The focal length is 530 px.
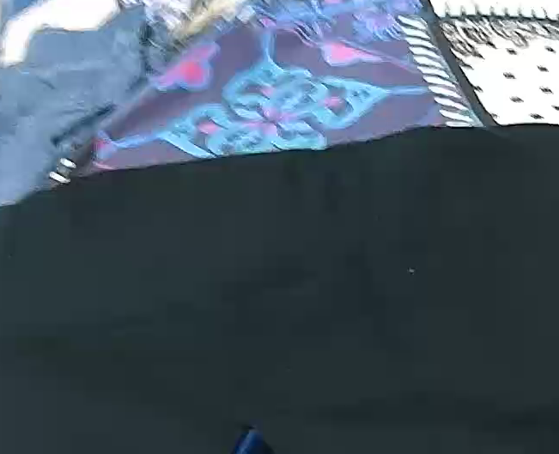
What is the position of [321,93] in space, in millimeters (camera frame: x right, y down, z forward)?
(20, -70, 269)

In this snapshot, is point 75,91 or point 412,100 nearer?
point 412,100

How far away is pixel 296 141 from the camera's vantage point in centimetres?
24.6

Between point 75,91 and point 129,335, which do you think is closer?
point 129,335

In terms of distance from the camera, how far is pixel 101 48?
466 mm

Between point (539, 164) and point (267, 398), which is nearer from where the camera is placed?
point (267, 398)

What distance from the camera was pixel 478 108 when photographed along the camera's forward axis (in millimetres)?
246

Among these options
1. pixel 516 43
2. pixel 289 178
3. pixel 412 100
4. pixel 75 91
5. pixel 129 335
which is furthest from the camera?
pixel 75 91

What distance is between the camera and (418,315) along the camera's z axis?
129mm

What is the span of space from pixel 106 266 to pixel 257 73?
6.88 inches

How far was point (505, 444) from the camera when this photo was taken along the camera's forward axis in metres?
0.11

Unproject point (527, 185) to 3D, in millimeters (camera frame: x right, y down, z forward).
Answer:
(74, -14, 148)

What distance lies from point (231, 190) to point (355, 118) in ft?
0.35

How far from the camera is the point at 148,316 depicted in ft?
0.47

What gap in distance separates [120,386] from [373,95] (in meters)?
0.19

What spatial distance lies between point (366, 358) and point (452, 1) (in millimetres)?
272

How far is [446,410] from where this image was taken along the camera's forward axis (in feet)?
0.37

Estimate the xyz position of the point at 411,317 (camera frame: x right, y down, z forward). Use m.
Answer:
(0.033, 0.023, 0.129)

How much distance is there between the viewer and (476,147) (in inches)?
6.28

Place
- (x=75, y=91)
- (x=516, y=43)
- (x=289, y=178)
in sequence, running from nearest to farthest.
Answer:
(x=289, y=178)
(x=516, y=43)
(x=75, y=91)

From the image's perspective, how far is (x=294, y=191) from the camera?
6.25 inches

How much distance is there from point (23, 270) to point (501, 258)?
15.0 centimetres

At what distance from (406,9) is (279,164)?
0.20 m
